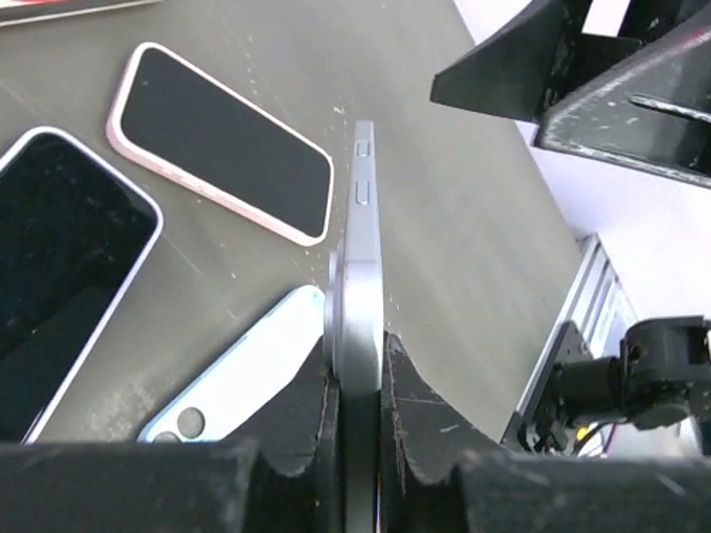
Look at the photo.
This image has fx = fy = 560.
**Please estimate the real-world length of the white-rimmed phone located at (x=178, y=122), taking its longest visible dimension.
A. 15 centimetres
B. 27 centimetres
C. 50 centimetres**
A.

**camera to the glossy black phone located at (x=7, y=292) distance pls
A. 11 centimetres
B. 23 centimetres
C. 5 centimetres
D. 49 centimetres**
B.

